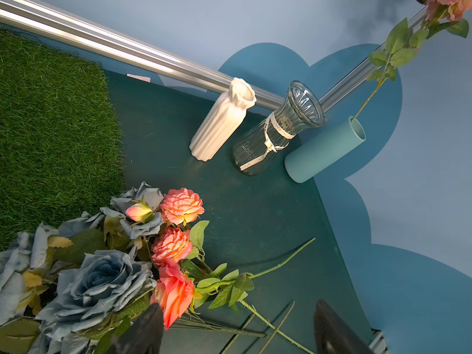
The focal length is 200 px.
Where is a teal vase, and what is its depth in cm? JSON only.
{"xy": [310, 159], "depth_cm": 55.7}
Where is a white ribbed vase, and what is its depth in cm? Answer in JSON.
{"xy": [227, 113], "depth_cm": 33.8}
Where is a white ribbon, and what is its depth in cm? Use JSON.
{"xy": [270, 148], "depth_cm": 41.9}
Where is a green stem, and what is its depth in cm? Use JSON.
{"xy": [245, 304], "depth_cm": 37.9}
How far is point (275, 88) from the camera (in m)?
0.589
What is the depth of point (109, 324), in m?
0.177
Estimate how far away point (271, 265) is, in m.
0.463
